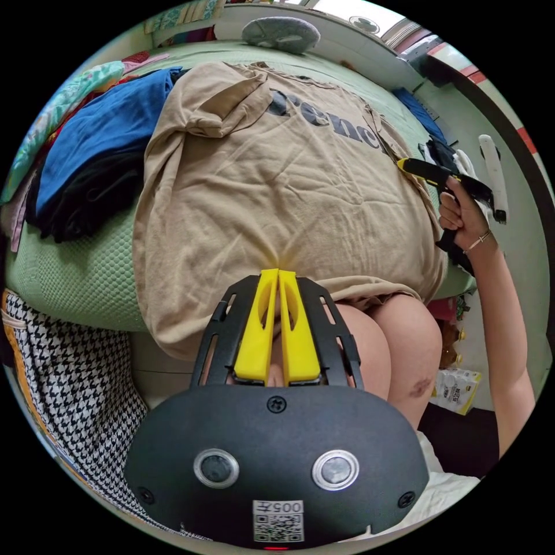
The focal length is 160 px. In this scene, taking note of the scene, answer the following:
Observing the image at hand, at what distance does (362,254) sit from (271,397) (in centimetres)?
17.6

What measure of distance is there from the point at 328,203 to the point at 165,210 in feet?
0.527

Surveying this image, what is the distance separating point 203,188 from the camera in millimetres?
135

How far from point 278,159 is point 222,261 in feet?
0.413

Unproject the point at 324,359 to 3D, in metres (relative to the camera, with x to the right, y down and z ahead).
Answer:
(0.020, 0.035, 0.066)

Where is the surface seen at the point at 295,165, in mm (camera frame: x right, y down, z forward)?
(17, -128, 153)

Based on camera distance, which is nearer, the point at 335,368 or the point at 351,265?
the point at 335,368

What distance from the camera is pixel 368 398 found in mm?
46

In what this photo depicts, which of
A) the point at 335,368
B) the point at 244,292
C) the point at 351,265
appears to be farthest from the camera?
the point at 351,265

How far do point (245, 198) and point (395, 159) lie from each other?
0.308 m

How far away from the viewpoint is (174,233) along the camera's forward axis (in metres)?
0.128

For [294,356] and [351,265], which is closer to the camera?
[294,356]

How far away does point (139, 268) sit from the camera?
0.116 metres

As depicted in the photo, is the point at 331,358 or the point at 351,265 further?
the point at 351,265

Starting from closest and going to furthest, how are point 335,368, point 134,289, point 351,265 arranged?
1. point 335,368
2. point 134,289
3. point 351,265

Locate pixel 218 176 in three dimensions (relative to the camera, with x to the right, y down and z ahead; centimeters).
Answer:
(-6.3, -10.7, 13.8)

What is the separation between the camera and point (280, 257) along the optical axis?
156 millimetres

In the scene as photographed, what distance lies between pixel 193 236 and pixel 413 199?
345 mm

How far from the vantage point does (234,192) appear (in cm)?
14.3

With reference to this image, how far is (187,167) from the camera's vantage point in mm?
127

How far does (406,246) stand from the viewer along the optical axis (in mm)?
193

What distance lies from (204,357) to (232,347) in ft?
0.047

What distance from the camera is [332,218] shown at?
6.40 inches
